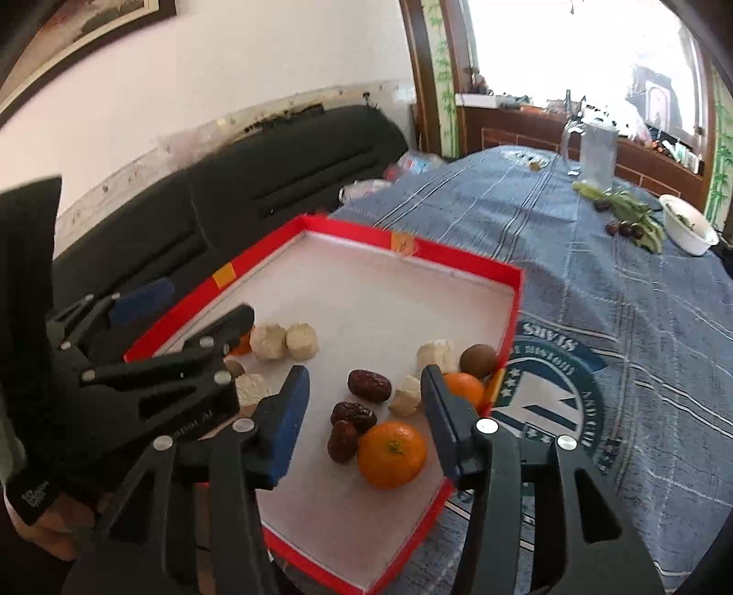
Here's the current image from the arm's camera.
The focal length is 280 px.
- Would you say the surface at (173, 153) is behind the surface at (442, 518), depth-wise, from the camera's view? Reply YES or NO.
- YES
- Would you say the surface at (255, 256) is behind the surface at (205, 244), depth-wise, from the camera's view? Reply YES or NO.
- NO
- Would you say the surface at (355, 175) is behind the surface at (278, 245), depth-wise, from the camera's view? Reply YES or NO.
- YES
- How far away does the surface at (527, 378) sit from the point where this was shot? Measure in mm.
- 171 millimeters.
